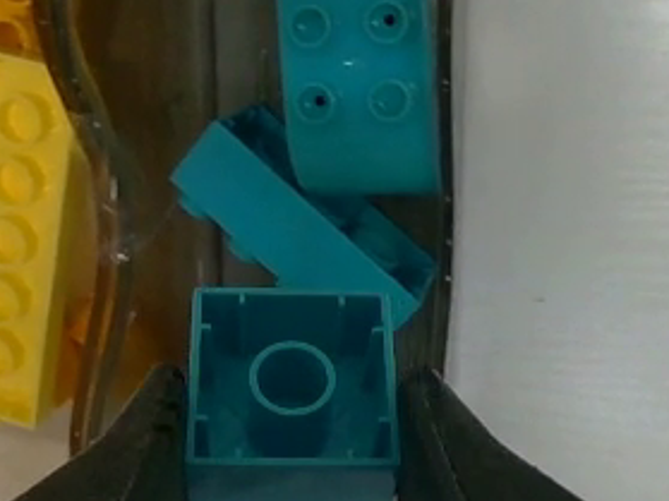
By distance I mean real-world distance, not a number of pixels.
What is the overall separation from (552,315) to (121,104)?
12.0cm

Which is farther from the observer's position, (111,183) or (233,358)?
(111,183)

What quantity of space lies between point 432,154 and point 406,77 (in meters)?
0.017

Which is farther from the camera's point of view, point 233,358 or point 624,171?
point 624,171

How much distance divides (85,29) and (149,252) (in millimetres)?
60

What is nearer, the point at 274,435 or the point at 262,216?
the point at 274,435

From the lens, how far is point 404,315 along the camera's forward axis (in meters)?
0.217

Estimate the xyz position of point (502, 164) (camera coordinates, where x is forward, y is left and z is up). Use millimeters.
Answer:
(236, -42, 22)

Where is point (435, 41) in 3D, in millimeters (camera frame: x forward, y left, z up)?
(193, -20, 43)

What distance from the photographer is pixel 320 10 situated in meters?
0.192

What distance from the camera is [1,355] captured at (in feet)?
0.815

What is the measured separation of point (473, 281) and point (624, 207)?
0.042 m

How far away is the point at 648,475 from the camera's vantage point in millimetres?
250

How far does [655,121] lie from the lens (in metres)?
0.225

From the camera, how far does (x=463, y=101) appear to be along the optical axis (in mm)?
234

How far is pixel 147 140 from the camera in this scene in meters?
0.224

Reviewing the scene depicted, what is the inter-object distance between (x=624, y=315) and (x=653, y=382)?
0.064 ft

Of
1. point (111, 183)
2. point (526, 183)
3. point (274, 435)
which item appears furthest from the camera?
point (526, 183)

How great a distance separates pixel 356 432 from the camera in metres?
0.142

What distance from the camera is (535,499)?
9.2 cm

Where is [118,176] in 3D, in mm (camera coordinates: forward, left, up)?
(215, 50, 17)

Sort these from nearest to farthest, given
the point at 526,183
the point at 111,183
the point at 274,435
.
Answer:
the point at 274,435 < the point at 111,183 < the point at 526,183
